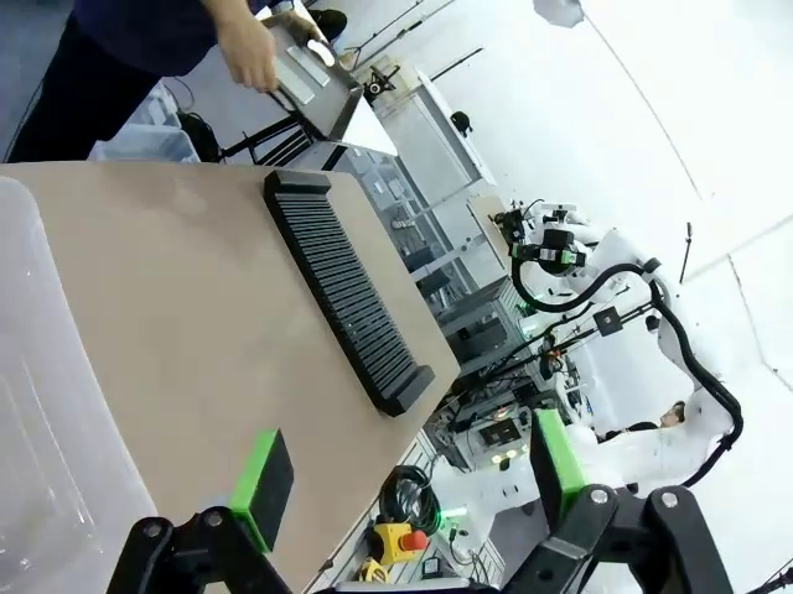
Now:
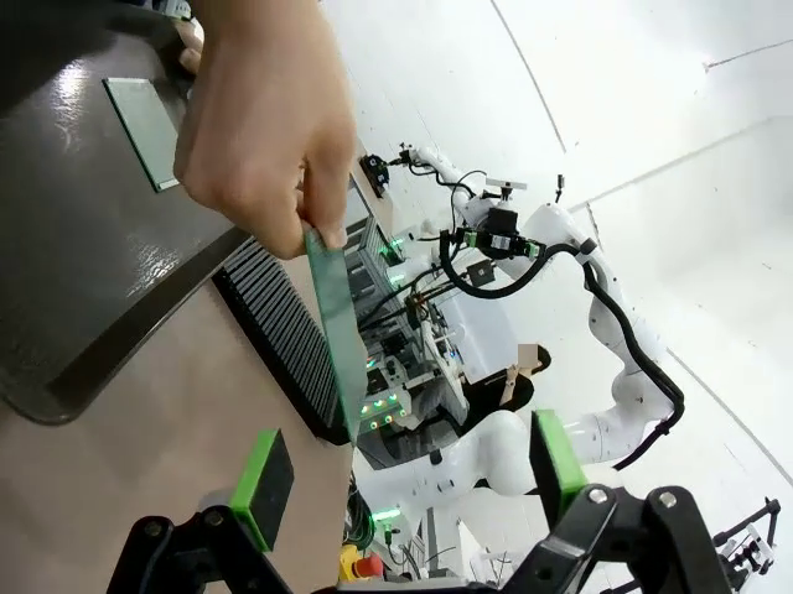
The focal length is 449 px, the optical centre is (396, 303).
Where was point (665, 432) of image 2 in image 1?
[728, 447]
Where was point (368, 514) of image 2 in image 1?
[437, 508]
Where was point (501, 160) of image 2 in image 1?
[641, 215]
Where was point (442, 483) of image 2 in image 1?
[507, 488]
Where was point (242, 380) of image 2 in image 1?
[311, 346]
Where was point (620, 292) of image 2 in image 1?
[682, 308]
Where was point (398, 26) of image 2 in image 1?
[530, 88]
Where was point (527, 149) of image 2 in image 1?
[665, 202]
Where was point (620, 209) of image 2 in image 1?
[760, 259]
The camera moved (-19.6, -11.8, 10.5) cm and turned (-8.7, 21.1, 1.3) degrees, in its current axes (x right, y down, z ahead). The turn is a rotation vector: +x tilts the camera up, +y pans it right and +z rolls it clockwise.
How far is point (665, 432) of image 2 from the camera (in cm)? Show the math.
In image 1: (728, 447)
Lens distortion: too large to triangulate
Estimated depth: about 77.9 cm
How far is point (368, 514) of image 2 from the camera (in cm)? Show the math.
In image 1: (437, 508)
Lens distortion: too large to triangulate
Estimated depth: about 86.4 cm
